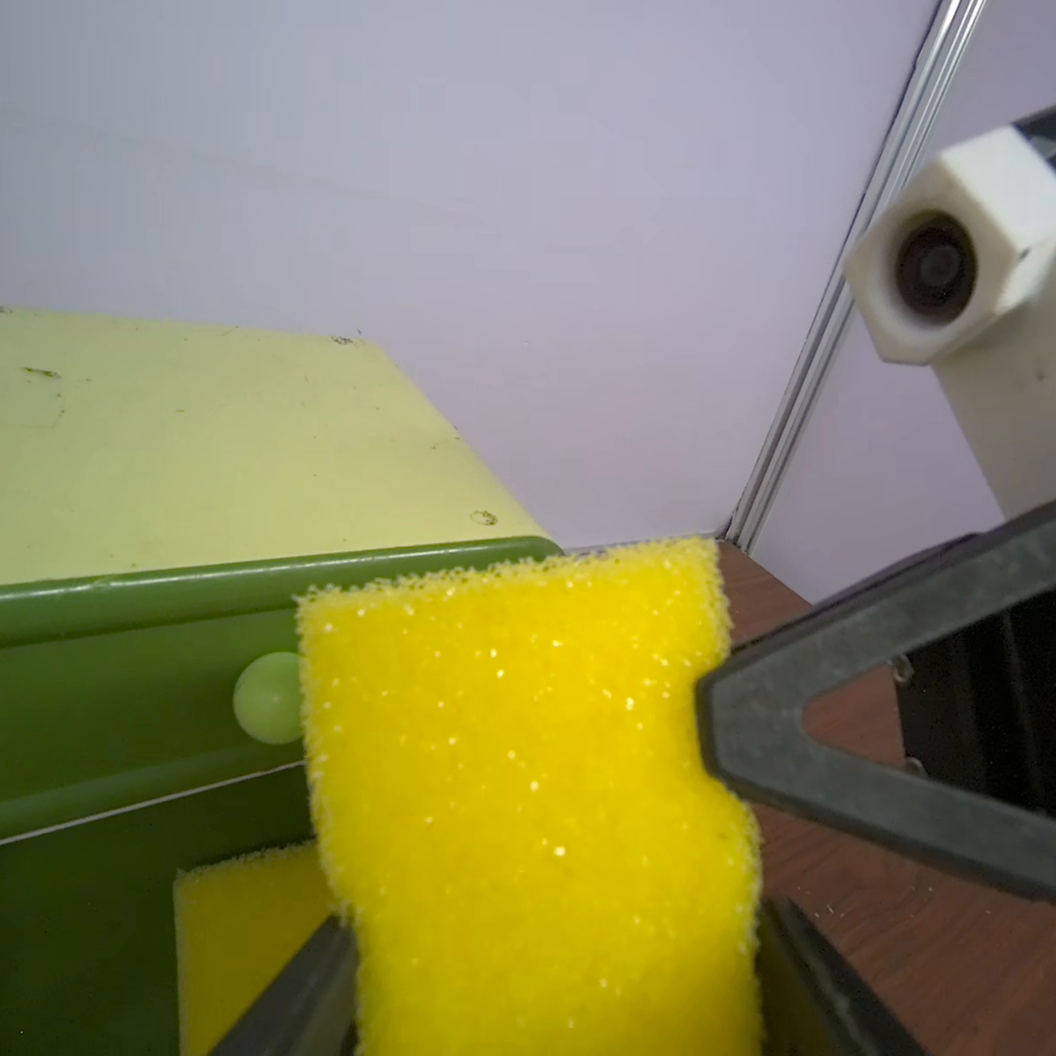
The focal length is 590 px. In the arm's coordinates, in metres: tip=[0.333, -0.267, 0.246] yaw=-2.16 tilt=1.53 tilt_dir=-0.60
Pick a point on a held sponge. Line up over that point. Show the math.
Held sponge: at (536, 777)
Spot straight below the gripper: (558, 903)
Offset right in the picture: about -0.009 m
Offset up in the picture: about -0.004 m
Picture right, in the arm's axes = (cos(yaw), sin(yaw)) = (cos(-2.16), sin(-2.16)) = (-0.556, -0.831)
Picture up, in the arm's axes = (-sin(yaw), cos(yaw)) = (0.831, -0.556)
Move = offset right * picture right + offset up * picture up = -0.009 * (-0.556, -0.831) + (-0.004) * (0.831, -0.556) = (0.002, 0.010) m
Goal = tip + move = (0.333, -0.267) + (0.002, 0.010) = (0.335, -0.257) m
Distance to move = sqrt(0.002^2 + 0.010^2) = 0.010 m
Already lined up (within 0.02 m)? 0.010 < 0.02, so yes
